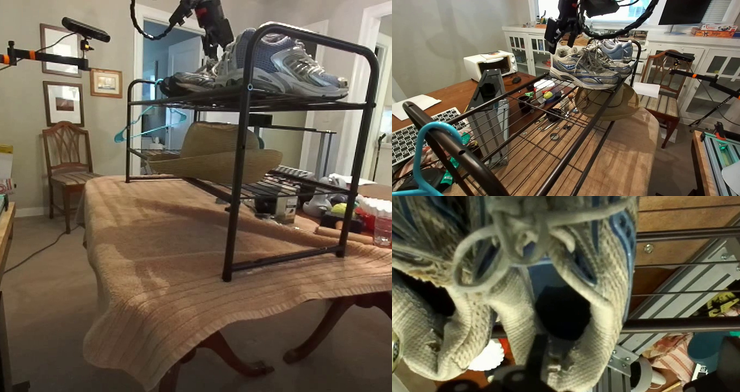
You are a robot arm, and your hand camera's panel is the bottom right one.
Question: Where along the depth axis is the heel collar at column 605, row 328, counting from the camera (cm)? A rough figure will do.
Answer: 19 centimeters, roughly.

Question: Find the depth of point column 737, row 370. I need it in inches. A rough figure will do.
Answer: That's 5 inches.

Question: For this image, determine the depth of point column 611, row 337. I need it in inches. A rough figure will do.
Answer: Point column 611, row 337 sits about 8 inches away.

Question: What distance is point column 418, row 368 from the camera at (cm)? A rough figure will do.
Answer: Its depth is about 20 centimeters.

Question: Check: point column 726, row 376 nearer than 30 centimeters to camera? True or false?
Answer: True.

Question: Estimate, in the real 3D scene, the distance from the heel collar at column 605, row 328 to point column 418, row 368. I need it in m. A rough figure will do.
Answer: That's roughly 0.12 meters.

